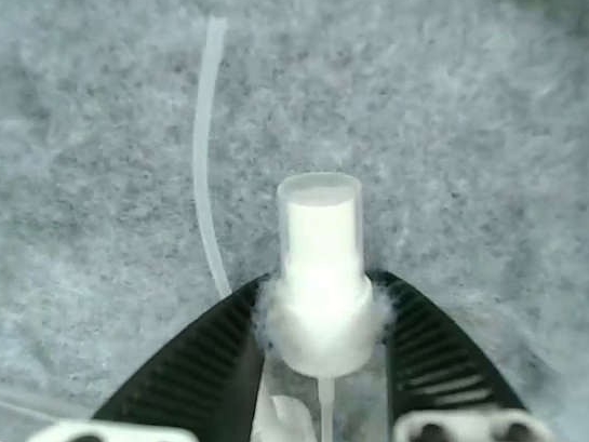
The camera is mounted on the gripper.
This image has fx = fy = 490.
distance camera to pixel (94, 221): 4.9 inches
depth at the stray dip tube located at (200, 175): 4.6 inches
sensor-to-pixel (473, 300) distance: 5.0 inches
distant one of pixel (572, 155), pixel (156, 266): Pixel (156, 266)
